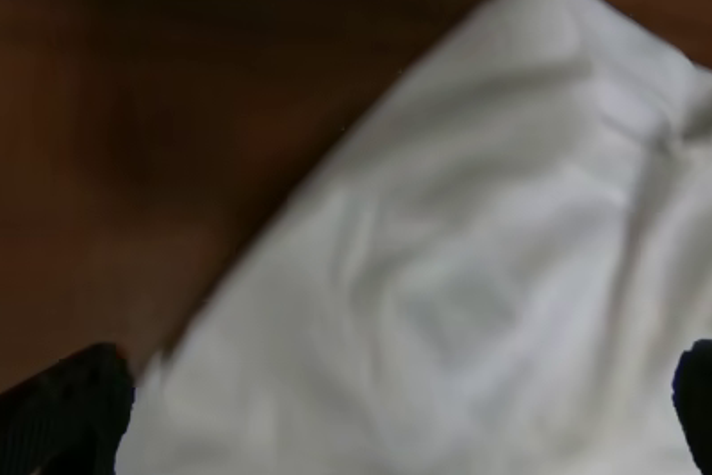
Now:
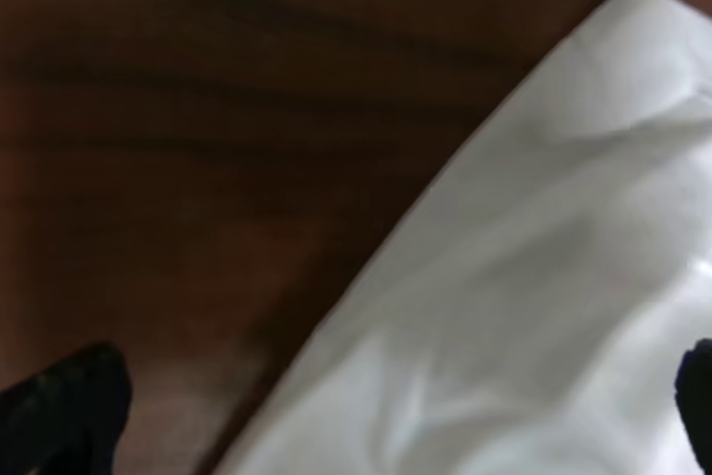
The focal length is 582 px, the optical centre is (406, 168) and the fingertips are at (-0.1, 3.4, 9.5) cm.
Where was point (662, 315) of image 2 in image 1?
[546, 200]
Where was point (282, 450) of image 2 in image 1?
[264, 274]
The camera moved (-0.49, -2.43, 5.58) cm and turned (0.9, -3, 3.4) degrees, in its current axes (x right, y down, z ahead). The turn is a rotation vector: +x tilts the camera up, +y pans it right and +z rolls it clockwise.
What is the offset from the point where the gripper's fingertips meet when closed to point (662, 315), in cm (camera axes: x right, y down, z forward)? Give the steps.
Same point in image 1: (546, 200)
Lens distortion: small
Corrected for the turn = (546, 200) rotated by (-0.9, 3, -3.4) degrees = (581, 200)
Disparity in y = 200 - 315 = -115 px
Pixels from centre = 200 - 168 = 32 px
Depth = (focal length · move down - pixels from centre · move ahead) / disparity = (582 · (-2.43) - 32 · 5.58) / (-115) = (-1414.26 - 178.56) / (-115) = -1592.82 / (-115) = 13.9 cm
Right of the camera = (x - centre x) · depth / focal length = (662 - 406) · 13.9 / 582 = 6.1 cm
Down from the camera = (y - centre y) · depth / focal length = (315 - 168) · 13.9 / 582 = 3.5 cm
Offset = (right, down, depth) - fingertips = (6.1, 3.5, 13.9) - (-0.1, 3.4, 9.5) = (6.2, 0.1, 4.4) cm
If I closed now, would that point be between the fingertips? no
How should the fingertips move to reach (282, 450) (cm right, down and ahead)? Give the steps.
Same point in image 1: (264, 274)
Lens distortion: small
Corrected for the turn = (264, 274) rotated by (-0.9, 3, -3.4) degrees = (302, 290)
Disparity in y = 290 - 450 = -160 px
Pixels from centre = 290 - 168 = 122 px
Depth = (focal length · move down - pixels from centre · move ahead) / disparity = (582 · (-2.43) - 122 · 5.58) / (-160) = (-1414.26 - 680.76) / (-160) = -2095.02 / (-160) = 13.1 cm
Right of the camera = (x - centre x) · depth / focal length = (282 - 406) · 13.1 / 582 = -2.8 cm
Down from the camera = (y - centre y) · depth / focal length = (450 - 168) · 13.1 / 582 = 6.3 cm
Offset = (right, down, depth) - fingertips = (-2.8, 6.3, 13.1) - (-0.1, 3.4, 9.5) = (-2.7, 2.9, 3.6) cm
If I closed now, would that point be between the fingertips? no
